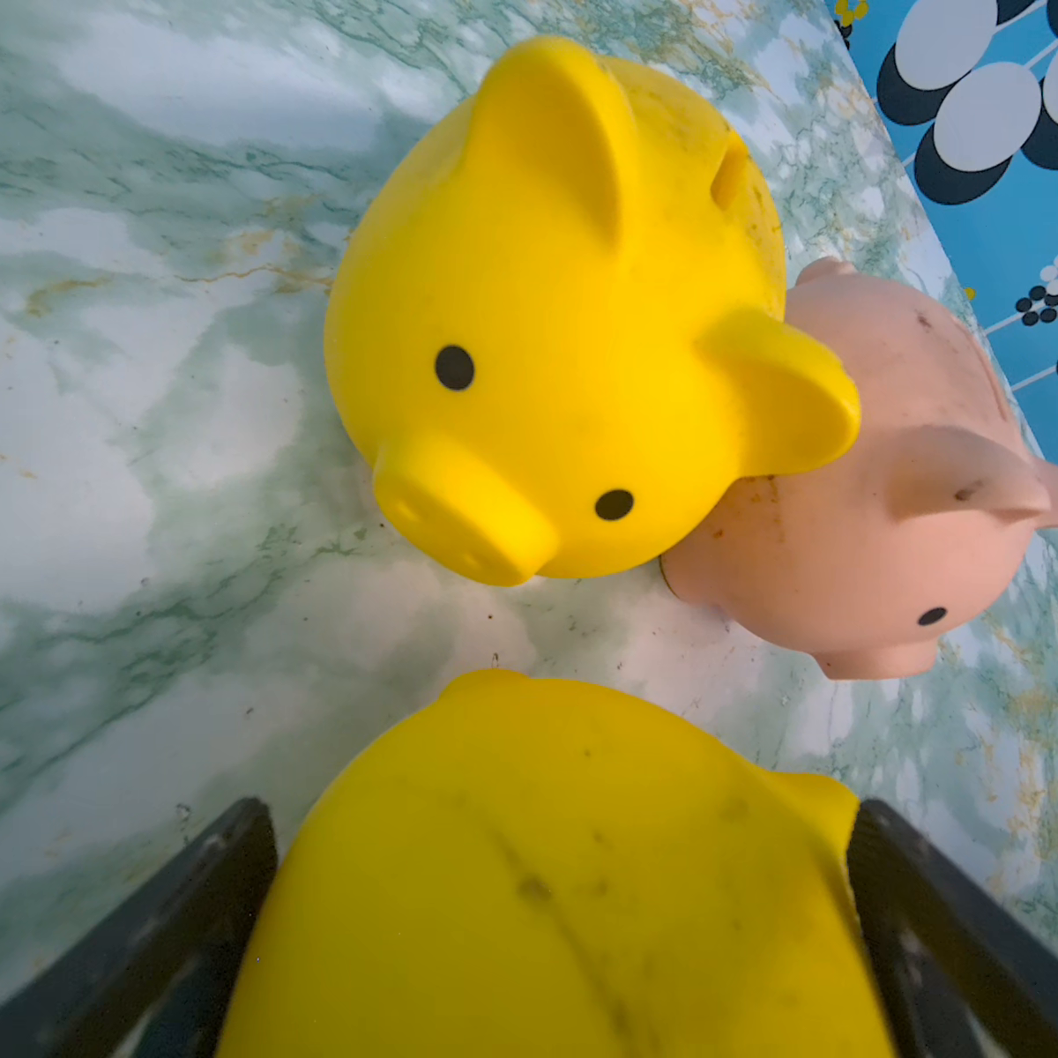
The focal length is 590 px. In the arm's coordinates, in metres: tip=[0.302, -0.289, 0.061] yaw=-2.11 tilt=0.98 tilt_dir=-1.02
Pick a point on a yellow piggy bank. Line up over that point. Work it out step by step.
Yellow piggy bank: at (569, 368)
Going straight down, the gripper lands at: (548, 834)
Error right in the image ≈ -0.006 m (measured in the arm's xy plane; from this camera angle, the point appears right of the landing spot)
Error up in the image ≈ 0.070 m
Image right, in the arm's axes = (cos(yaw), sin(yaw)) = (cos(-2.11), sin(-2.11)) = (-0.513, -0.858)
Image up, in the arm's axes = (-sin(yaw), cos(yaw)) = (0.858, -0.513)
Move = error right × image right + error up × image up = -0.006 × (-0.513, -0.858) + 0.070 × (0.858, -0.513) = (0.063, -0.031) m
Target = tip + move = (0.302, -0.289) + (0.063, -0.031) = (0.365, -0.320) m
Length of the move = √(0.063² + (-0.031)²) = 0.070 m
Lined up already (within 0.02 m)? 0.070 ≥ 0.02, so no
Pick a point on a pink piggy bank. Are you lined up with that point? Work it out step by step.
Pink piggy bank: at (852, 556)
Going straight down, the gripper lands at: (548, 834)
Error right in the image ≈ 0.090 m
Error up in the image ≈ 0.055 m
Image right, in the arm's axes = (cos(yaw), sin(yaw)) = (cos(-2.11), sin(-2.11)) = (-0.513, -0.858)
Image up, in the arm's axes = (-sin(yaw), cos(yaw)) = (0.858, -0.513)
Move = error right × image right + error up × image up = 0.090 × (-0.513, -0.858) + 0.055 × (0.858, -0.513) = (0.001, -0.105) m
Target = tip + move = (0.302, -0.289) + (0.001, -0.105) = (0.303, -0.394) m
Length of the move = √(0.001² + (-0.105)²) = 0.105 m
Lined up (within 0.02 m)? 0.105 ≥ 0.02, so no
